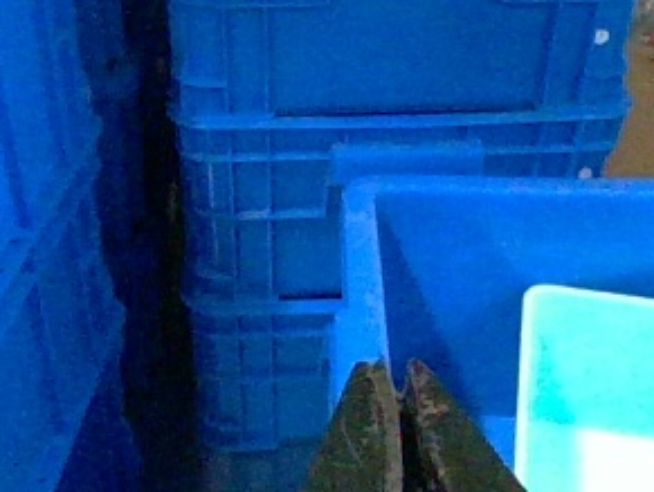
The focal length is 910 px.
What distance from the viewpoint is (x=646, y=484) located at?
536mm

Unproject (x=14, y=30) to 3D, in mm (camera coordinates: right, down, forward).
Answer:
(-153, -106, 440)

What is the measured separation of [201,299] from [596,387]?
0.967 ft

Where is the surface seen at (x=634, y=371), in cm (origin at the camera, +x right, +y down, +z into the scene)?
(17.9, 7.3, 53.9)

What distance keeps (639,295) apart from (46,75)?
36.0cm

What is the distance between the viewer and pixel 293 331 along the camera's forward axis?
716 millimetres

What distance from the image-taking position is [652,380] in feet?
1.773

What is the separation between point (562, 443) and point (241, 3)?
33.1 centimetres

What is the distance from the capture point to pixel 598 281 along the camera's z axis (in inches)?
21.01

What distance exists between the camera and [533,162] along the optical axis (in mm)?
639

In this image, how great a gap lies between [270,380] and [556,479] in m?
0.276

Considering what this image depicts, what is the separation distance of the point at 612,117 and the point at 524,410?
24.8 centimetres

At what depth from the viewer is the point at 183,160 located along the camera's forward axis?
2.024 ft

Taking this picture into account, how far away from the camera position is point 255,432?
0.782m

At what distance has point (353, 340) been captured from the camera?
0.398 metres

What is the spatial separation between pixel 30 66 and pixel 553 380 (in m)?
0.347

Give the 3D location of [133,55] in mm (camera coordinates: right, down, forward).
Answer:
(-131, -131, 616)

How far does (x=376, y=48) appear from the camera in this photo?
22.98 inches
